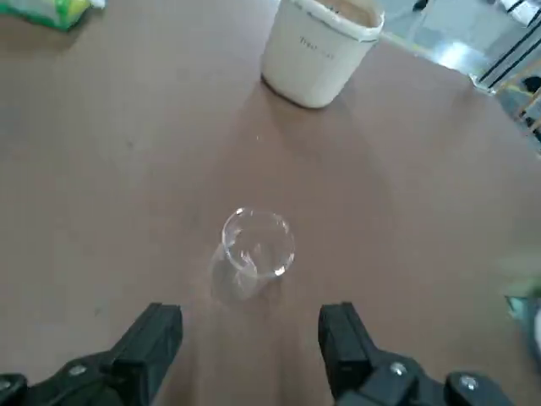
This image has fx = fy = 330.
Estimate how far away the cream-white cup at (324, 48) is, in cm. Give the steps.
Real size ≈ 12.6 cm
Endpoints: (271, 31), (361, 61)
Size in the image = √((361 − 271)² + (61 − 31)²) = 95 px
Distance = focal length × real size / size in the image = 330 × 12.6 / 95 = 43.8 cm
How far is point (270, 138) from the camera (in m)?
0.425
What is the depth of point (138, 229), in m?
0.297
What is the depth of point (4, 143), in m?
0.295
